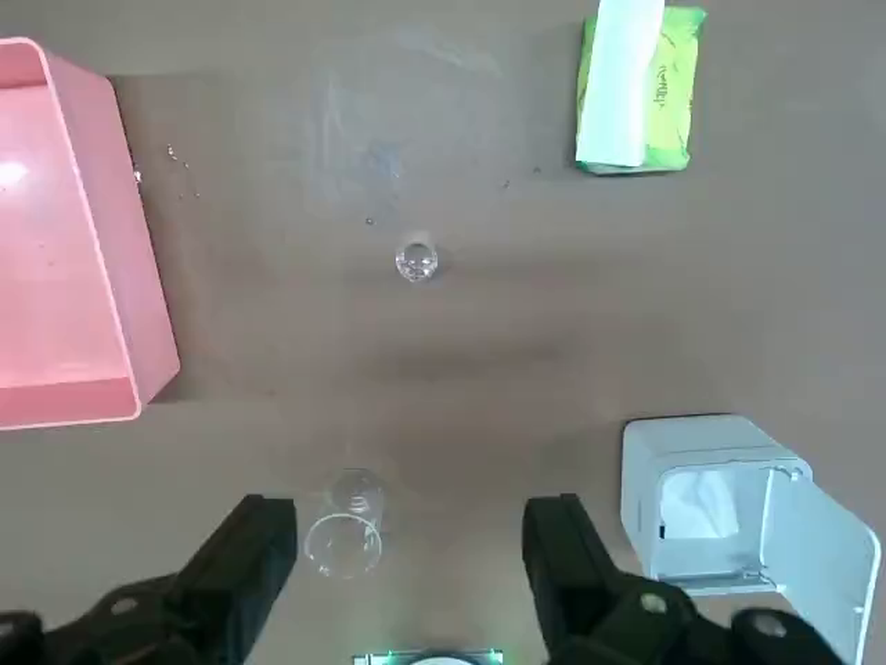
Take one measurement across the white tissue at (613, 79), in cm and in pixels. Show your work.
Physical size ≈ 5.0 cm
Opposite edges: (588, 76), (647, 84)
Apparent size = √((647 - 588)² + (84 - 76)²) = 60 px
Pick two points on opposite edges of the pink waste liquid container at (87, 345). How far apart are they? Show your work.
Physical size ≈ 31.1 cm
Opposite edges: (89, 72), (89, 421)
Apparent size = 421 - 72 = 349 px
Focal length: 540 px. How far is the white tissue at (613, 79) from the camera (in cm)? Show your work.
Distance = focal length × physical size / apparent size = 540 × 5.0 / 60 = 45.0 cm
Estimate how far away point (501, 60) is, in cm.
50.2
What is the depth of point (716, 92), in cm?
51.0
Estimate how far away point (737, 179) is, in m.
0.533
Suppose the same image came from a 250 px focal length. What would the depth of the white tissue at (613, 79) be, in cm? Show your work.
Distance = focal length × physical size / apparent size = 250 × 5.0 / 60 = 20.8 cm
